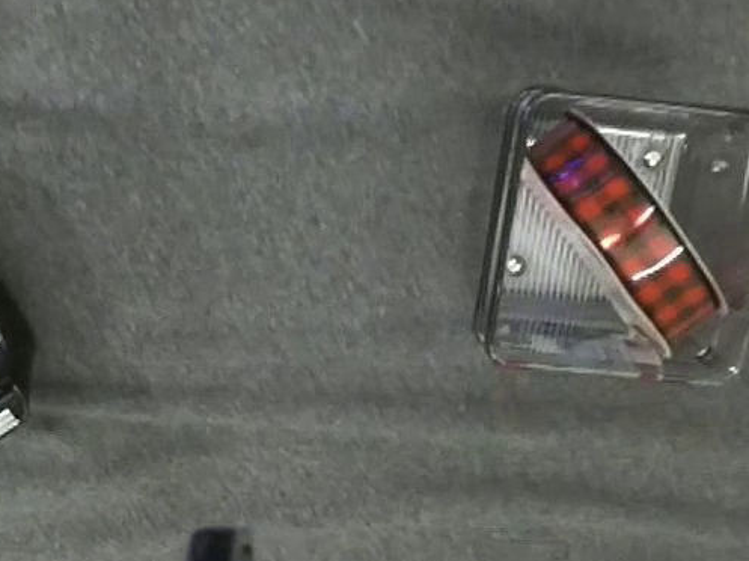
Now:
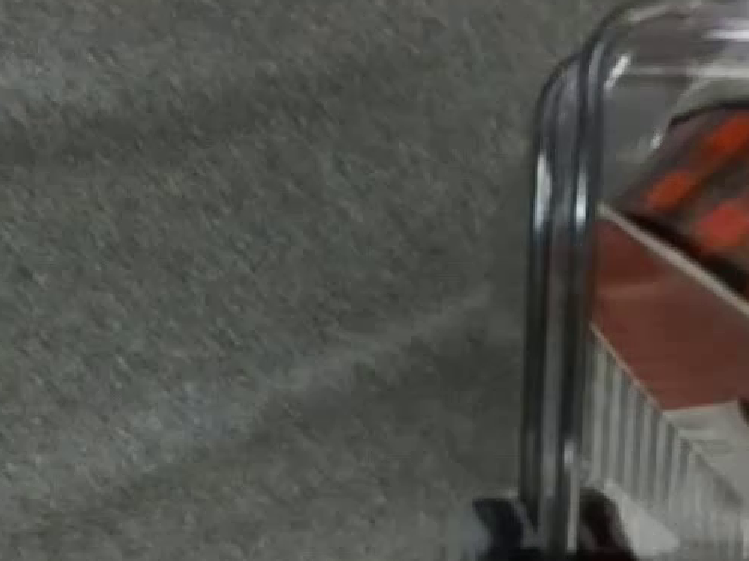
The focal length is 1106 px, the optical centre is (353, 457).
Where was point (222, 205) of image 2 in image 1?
[436, 217]
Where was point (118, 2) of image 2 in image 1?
[420, 86]
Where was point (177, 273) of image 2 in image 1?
[397, 247]
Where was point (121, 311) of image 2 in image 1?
[360, 258]
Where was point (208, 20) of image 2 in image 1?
[466, 111]
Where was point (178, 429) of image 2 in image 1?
[368, 331]
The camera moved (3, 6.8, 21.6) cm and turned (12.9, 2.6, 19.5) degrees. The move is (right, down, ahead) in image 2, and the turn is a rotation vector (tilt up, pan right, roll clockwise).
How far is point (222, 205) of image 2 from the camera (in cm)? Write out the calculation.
In image 1: (436, 217)
Lens distortion: small
Corrected for the turn = (436, 217) rotated by (-12.9, -2.6, -19.5) degrees = (344, 460)
Disparity in y = 460 - 205 = 255 px
Pixels from centre = 460 - 457 = 3 px
Depth = (focal length × move down - pixels from centre × move ahead) / disparity = (1106 × 6.8 - 3 × 21.6) / 255 = (7520.8 - 64.8) / 255 = 7456 / 255 = 29.2 cm
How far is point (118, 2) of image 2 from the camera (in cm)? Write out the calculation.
In image 1: (420, 86)
Lens distortion: small
Corrected for the turn = (420, 86) rotated by (-12.9, -2.6, -19.5) degrees = (288, 350)
Disparity in y = 350 - 2 = 348 px
Pixels from centre = 350 - 457 = -107 px
Depth = (focal length × move down - pixels from centre × move ahead) / disparity = (1106 × 6.8 - (-107) × 21.6) / 348 = (7520.8 - (-2311.2)) / 348 = 9832 / 348 = 28.3 cm
